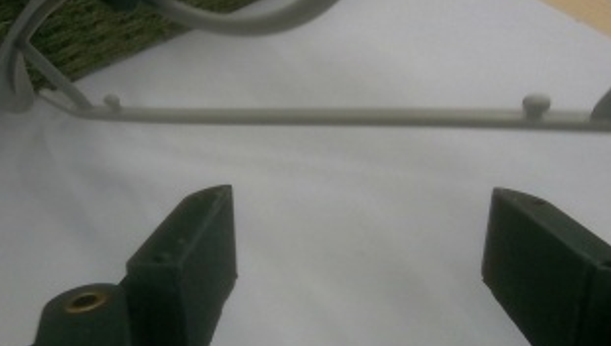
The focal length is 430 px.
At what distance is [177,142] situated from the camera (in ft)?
1.02

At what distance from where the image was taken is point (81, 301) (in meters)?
0.07

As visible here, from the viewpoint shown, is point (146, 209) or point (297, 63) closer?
point (146, 209)

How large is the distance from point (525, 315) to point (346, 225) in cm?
18.0

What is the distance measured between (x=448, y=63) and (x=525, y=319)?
0.30 m

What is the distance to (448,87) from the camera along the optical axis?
32.8 centimetres

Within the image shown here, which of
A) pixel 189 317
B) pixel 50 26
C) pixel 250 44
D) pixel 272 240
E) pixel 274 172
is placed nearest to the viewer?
pixel 189 317

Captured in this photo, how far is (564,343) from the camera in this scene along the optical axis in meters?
0.07

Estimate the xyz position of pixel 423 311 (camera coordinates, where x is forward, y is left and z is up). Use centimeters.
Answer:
(22.7, -6.4, -7.5)

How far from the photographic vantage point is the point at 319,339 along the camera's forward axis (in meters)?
0.22

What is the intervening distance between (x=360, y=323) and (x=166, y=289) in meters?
0.18

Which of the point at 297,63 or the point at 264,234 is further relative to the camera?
the point at 297,63

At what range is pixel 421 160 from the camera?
0.947 ft

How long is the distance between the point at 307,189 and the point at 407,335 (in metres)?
0.11

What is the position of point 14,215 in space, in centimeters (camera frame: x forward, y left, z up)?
(28.1, 18.8, -2.7)

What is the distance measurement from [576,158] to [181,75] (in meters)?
0.30

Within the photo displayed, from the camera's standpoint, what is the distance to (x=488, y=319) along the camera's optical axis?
222 millimetres

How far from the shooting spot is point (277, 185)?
0.28m

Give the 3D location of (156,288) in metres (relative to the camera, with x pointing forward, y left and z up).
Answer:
(0.068, 0.024, -0.018)

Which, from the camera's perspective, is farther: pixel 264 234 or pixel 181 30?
pixel 181 30

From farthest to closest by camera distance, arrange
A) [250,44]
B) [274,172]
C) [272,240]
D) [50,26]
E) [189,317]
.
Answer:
[250,44] > [50,26] > [274,172] > [272,240] > [189,317]

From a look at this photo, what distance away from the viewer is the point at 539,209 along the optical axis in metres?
0.09

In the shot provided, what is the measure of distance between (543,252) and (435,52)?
30.6 centimetres
